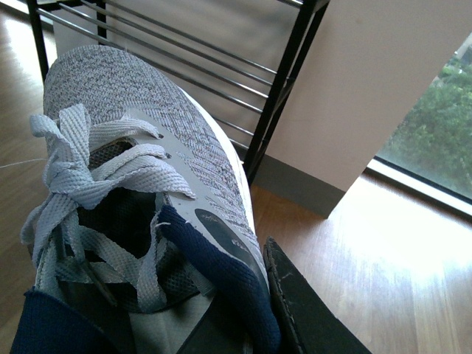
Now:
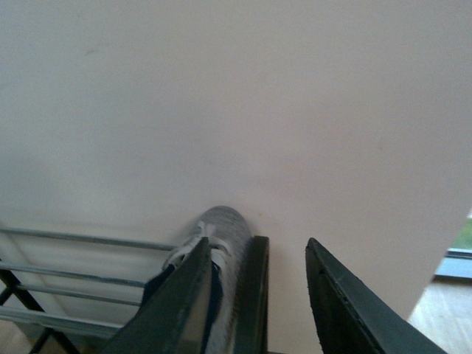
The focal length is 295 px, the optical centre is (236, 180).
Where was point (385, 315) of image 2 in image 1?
on the gripper
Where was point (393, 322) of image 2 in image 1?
on the gripper
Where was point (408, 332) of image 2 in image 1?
on the gripper
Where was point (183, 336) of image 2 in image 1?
on the gripper
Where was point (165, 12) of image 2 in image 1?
out of view
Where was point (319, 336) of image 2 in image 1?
on the gripper
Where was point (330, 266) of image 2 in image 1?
on the gripper
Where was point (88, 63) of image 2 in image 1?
out of view
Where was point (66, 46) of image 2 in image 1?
out of view
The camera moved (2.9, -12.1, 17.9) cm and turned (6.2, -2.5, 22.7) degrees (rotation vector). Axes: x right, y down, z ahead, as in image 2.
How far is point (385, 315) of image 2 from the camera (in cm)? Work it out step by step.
Same point in image 1: it moves with the camera, so can't triangulate
Depth ~ 6.5 cm
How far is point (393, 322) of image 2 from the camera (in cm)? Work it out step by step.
Same point in image 1: it moves with the camera, so can't triangulate
Depth ~ 6.3 cm
